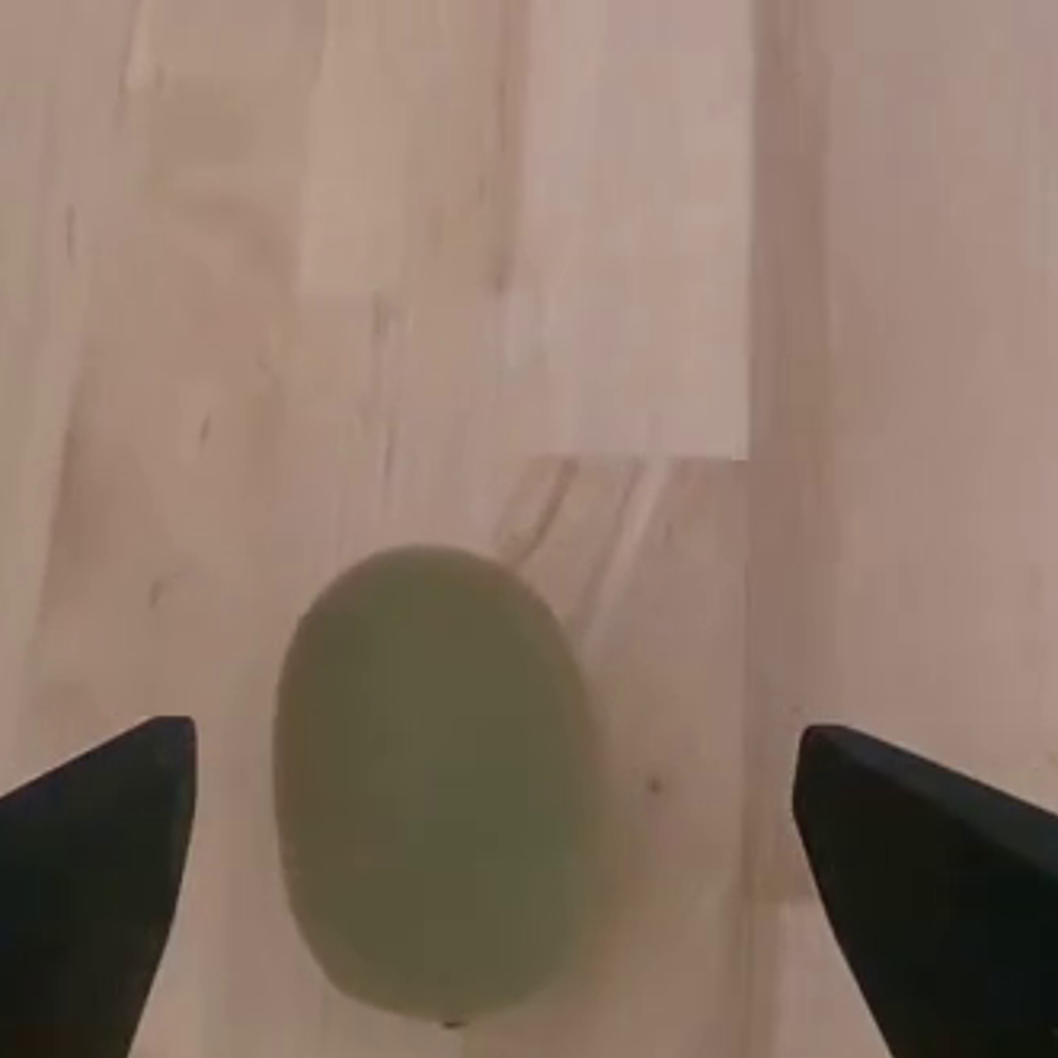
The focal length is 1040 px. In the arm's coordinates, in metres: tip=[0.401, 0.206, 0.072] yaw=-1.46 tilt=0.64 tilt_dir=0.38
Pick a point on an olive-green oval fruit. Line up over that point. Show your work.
Olive-green oval fruit: at (433, 784)
Going straight down, the gripper lands at: (548, 783)
Offset right in the image: about -0.015 m
Offset up in the image: about 0.000 m
Image right, in the arm's axes = (cos(yaw), sin(yaw)) = (cos(-1.46), sin(-1.46)) = (0.111, -0.994)
Image up, in the arm's axes = (-sin(yaw), cos(yaw)) = (0.994, 0.111)
Move = offset right * image right + offset up * image up = -0.015 * (0.111, -0.994) + 0.000 * (0.994, 0.111) = (-0.002, 0.015) m
Goal = tip + move = (0.401, 0.206) + (-0.002, 0.015) = (0.399, 0.221) m
Distance to move = sqrt((-0.002)^2 + 0.015^2) = 0.015 m
Lined up before moving (within 0.02 m)? 0.015 < 0.02, so yes
